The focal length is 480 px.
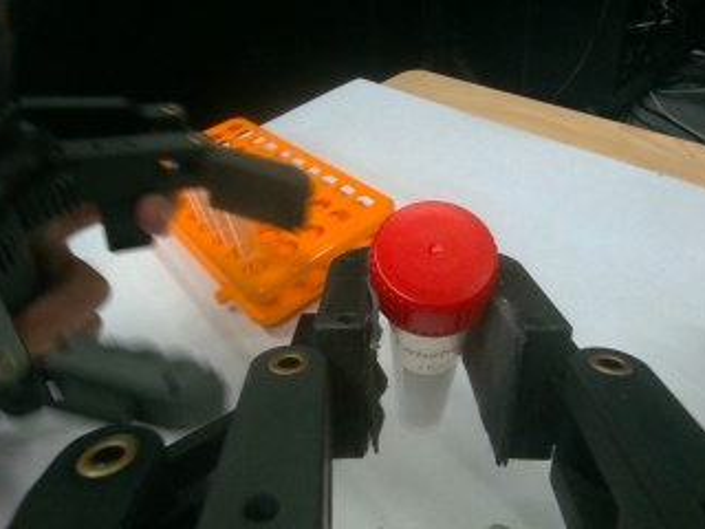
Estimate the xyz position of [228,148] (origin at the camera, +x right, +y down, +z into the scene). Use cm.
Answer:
(-4.7, -4.4, 18.3)

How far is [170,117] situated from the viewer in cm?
19.5

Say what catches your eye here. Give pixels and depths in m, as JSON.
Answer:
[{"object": "red-capped tube", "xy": [432, 320], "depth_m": 0.080}]

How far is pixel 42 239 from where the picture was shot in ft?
0.588

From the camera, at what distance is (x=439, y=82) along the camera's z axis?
633mm

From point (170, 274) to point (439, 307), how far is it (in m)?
0.359

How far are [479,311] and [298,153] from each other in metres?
0.361

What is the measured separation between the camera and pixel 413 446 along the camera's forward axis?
0.253m

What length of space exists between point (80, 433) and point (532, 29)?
5.107 ft

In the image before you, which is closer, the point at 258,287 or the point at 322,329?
the point at 322,329

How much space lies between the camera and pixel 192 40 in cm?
101.2

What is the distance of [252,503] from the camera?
4.7 cm

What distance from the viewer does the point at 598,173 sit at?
1.298 ft

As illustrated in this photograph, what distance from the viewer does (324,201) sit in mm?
360

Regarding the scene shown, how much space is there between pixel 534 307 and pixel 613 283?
0.892 feet

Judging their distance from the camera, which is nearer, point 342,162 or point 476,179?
point 476,179

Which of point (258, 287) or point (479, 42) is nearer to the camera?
point (258, 287)

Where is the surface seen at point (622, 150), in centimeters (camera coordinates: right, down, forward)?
(25.8, -10.9, 44.5)
